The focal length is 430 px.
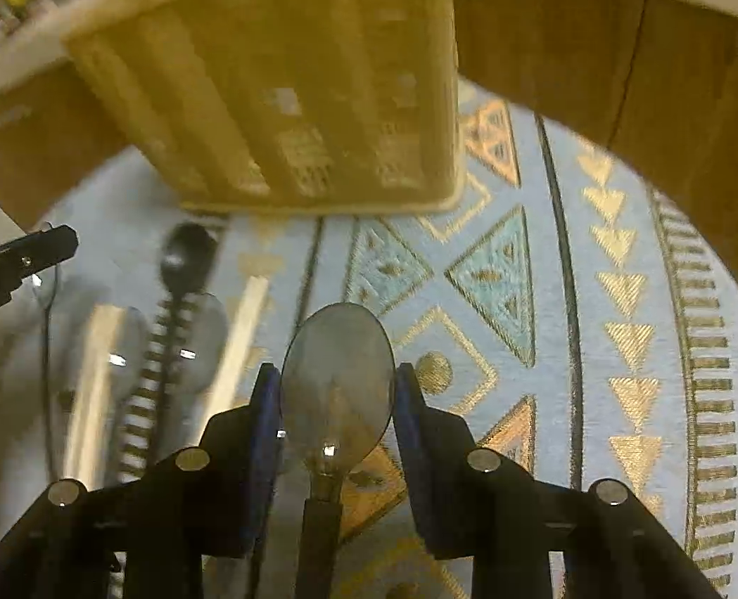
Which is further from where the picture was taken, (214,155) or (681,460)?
(214,155)

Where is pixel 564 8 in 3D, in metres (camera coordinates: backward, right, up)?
(-0.296, 0.183, 0.258)

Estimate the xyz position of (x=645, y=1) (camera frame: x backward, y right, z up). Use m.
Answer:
(-0.267, 0.265, 0.268)

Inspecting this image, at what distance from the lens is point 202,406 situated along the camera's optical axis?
0.195 meters

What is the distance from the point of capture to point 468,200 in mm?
225

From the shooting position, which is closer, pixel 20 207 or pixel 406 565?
pixel 406 565

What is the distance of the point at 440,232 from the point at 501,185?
4.7cm

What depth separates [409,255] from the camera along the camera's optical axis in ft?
0.706

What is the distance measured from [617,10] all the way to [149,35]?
15.38 inches

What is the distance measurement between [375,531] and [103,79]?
0.246 m

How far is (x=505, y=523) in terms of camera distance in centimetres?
6.6

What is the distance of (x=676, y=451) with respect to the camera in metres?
0.146

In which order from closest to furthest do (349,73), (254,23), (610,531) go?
(610,531) → (254,23) → (349,73)

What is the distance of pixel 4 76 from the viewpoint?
33.3 centimetres

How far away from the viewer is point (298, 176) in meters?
0.217

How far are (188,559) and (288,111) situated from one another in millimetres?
176

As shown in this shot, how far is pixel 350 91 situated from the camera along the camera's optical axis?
0.543 ft
